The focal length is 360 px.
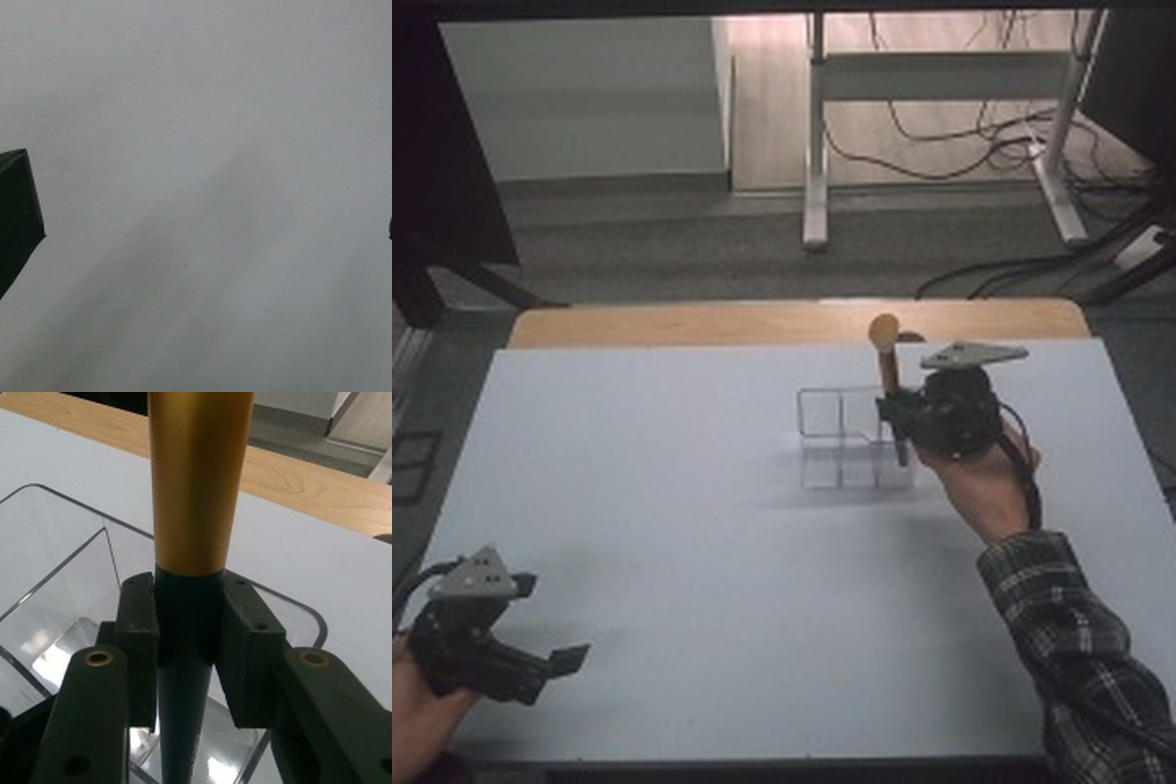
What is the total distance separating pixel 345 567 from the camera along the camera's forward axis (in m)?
0.249

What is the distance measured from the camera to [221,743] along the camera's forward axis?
0.576 feet

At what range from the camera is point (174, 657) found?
9.4cm

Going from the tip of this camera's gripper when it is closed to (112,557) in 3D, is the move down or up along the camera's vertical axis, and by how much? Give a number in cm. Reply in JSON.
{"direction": "up", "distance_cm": 1.9}

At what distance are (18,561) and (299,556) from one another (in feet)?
0.599

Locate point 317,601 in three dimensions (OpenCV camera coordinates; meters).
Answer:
(0.074, 0.009, 0.231)

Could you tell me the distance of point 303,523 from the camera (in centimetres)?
27.5

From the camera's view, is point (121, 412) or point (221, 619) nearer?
point (221, 619)

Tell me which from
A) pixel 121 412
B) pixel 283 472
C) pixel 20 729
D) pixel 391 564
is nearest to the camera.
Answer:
pixel 20 729

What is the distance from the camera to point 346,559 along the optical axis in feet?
0.829

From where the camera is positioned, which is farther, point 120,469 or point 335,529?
point 120,469

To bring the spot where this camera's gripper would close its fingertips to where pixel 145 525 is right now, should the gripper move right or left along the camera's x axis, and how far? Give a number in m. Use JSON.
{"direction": "left", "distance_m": 0.034}

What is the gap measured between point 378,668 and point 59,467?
0.994 ft

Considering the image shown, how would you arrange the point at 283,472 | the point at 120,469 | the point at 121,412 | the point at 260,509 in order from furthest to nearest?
the point at 121,412 > the point at 283,472 > the point at 120,469 > the point at 260,509

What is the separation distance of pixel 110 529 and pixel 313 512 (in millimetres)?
227

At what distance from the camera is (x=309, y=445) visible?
1509mm

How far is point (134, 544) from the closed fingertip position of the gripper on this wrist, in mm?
33

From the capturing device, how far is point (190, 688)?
9.9cm

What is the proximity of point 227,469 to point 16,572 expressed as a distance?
12.2 cm

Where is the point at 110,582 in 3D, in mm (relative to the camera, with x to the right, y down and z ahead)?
(-38, -3, 155)

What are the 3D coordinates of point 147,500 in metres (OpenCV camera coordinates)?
(-0.041, -0.073, 0.294)

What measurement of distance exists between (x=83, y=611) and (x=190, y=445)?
0.103 metres

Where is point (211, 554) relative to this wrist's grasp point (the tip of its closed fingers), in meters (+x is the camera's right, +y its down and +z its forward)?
(0.009, -0.014, -0.031)

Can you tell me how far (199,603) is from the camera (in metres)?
0.087

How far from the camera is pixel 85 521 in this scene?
0.453ft

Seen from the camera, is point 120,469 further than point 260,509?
Yes
